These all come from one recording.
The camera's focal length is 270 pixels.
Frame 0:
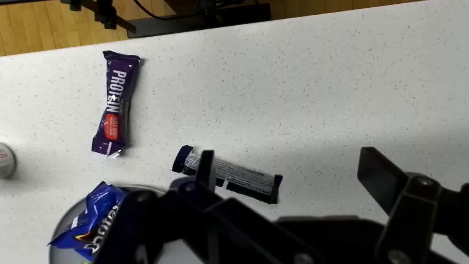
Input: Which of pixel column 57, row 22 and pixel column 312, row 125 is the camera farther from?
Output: pixel column 57, row 22
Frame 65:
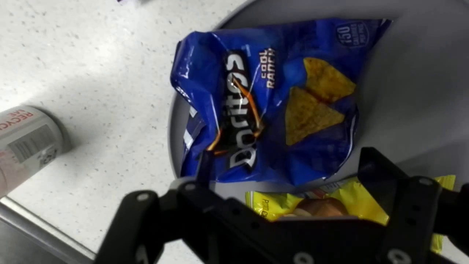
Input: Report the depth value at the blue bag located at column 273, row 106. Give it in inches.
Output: 6.4
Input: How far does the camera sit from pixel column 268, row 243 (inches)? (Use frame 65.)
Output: 3.0
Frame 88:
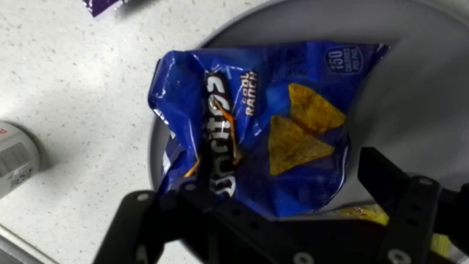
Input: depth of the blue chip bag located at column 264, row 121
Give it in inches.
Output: 5.8
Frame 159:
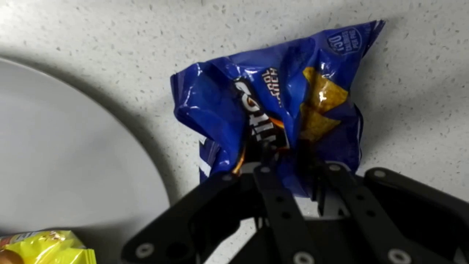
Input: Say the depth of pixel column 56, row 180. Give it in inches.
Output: 9.1
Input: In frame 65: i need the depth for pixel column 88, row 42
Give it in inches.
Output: 8.3
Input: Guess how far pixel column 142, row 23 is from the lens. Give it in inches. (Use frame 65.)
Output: 7.9
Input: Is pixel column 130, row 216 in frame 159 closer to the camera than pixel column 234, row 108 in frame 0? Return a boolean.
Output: true
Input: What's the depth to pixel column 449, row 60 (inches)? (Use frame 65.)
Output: 7.4
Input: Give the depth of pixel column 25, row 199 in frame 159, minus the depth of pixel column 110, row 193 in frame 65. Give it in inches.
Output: -1.5
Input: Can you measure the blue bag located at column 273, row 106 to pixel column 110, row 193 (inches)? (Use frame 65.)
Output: 8.1
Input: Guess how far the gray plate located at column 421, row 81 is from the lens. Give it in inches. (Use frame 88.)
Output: 6.9
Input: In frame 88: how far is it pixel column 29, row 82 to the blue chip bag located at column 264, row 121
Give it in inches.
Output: 7.5
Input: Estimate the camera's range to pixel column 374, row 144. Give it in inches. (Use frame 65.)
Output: 8.8
